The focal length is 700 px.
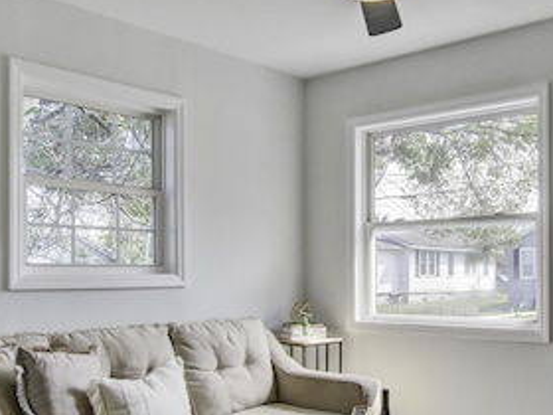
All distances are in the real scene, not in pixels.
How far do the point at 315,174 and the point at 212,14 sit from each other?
133cm

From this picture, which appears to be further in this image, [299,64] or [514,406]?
[299,64]

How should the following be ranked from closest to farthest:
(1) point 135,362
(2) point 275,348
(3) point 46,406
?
(3) point 46,406, (1) point 135,362, (2) point 275,348

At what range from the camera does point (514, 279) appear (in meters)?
3.59

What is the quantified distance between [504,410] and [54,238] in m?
2.43

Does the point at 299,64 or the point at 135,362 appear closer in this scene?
the point at 135,362

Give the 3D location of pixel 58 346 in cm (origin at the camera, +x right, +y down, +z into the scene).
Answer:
(-93, 61, 319)

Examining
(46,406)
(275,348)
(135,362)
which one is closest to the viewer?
(46,406)

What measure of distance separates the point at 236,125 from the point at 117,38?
84 cm

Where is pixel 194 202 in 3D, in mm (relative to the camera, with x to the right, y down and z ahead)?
(-439, -19, 4036)

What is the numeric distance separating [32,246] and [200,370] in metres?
0.98

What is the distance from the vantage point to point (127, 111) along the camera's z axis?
155 inches

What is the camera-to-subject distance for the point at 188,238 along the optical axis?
3.99 m

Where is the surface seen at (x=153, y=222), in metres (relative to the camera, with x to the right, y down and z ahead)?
(-0.66, 0.09, 4.02)

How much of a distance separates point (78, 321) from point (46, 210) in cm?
55

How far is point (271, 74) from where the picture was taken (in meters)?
4.52

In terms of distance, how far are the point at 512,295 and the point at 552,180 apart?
0.65 m

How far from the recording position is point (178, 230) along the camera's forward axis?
3956 mm

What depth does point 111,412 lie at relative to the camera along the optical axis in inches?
113

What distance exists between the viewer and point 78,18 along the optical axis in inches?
143

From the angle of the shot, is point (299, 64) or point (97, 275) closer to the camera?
point (97, 275)

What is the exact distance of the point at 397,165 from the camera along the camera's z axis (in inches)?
168

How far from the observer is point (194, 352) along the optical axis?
141 inches
